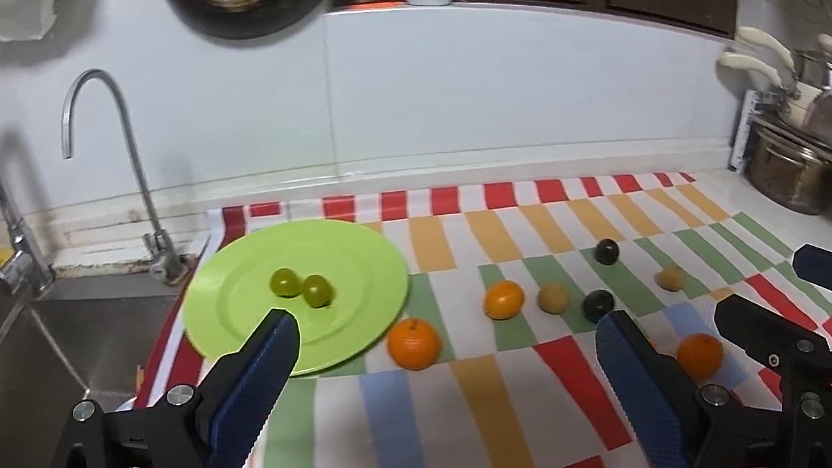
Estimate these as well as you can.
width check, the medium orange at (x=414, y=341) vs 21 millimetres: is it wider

Yep

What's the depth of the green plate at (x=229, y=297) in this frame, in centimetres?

It's about 33.1 centimetres away.

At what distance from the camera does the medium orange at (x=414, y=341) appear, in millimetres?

Depth: 271 millimetres.

